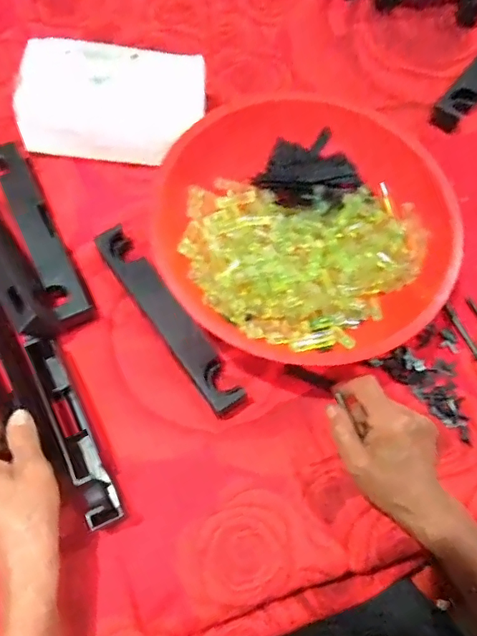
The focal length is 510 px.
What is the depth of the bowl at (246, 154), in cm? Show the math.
Endpoints: (152, 230), (463, 230)
Physical span ≈ 27.1 cm
Apparent span = 463 - 152 = 311 px
Depth = focal length * physical span / apparent span = 510 * 27.1 / 311 = 44.4 cm
